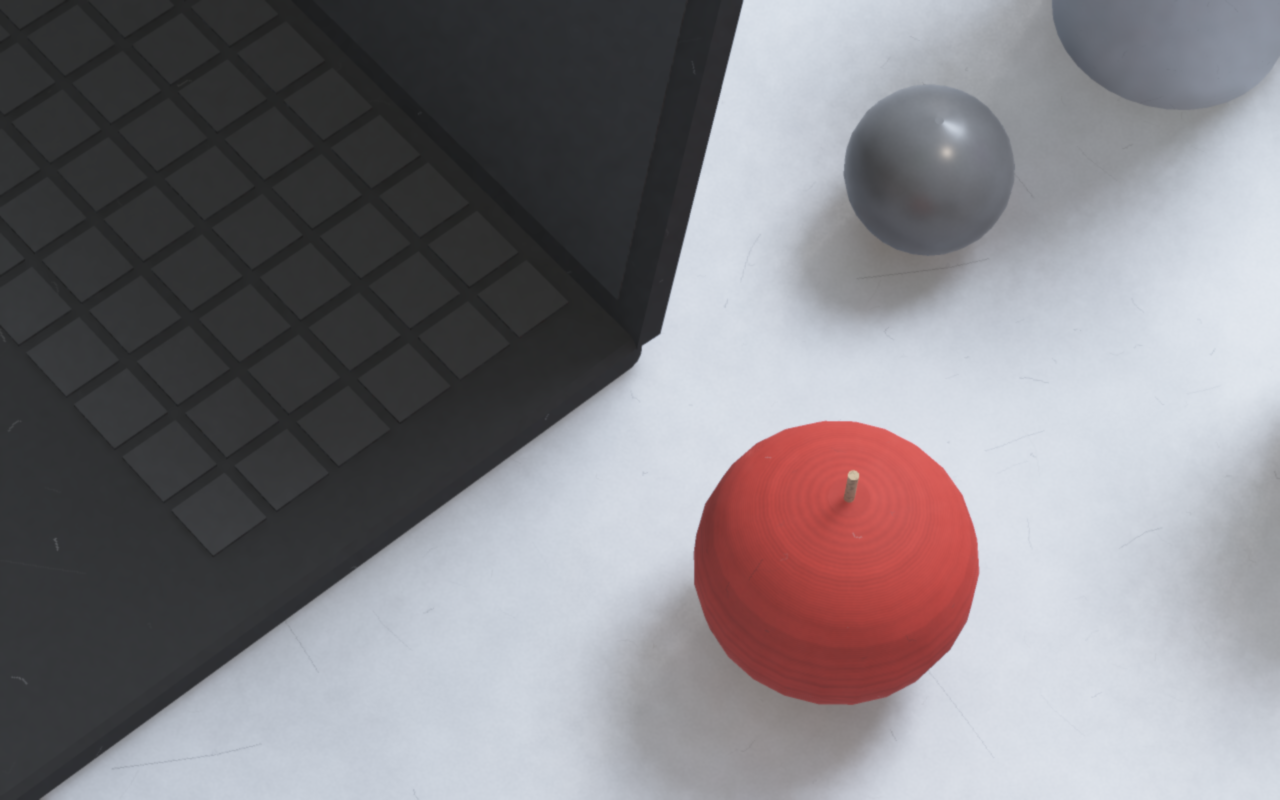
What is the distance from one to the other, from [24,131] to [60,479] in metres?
0.101

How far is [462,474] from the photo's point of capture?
90.2 cm

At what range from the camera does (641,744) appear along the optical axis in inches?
34.60

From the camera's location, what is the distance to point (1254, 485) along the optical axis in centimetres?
92.4

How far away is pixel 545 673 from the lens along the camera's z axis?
88.7 cm

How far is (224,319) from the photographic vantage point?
3.011 feet

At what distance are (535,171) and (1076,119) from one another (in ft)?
0.503

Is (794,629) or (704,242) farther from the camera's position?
(704,242)

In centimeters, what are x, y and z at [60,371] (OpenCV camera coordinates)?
(-14.0, -0.7, 90.8)

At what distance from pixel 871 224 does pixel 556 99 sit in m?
0.093

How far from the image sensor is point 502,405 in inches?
35.84

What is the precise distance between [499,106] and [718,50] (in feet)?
0.308

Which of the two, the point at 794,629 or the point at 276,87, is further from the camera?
the point at 276,87

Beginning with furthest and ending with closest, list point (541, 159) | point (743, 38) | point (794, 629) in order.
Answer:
point (743, 38)
point (541, 159)
point (794, 629)

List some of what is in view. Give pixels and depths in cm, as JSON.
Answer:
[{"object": "ball", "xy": [929, 169], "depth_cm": 92.0}]

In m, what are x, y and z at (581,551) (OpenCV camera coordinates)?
(-0.014, 0.037, 0.904)

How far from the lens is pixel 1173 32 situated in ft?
3.098

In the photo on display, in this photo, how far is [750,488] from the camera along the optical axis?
854mm
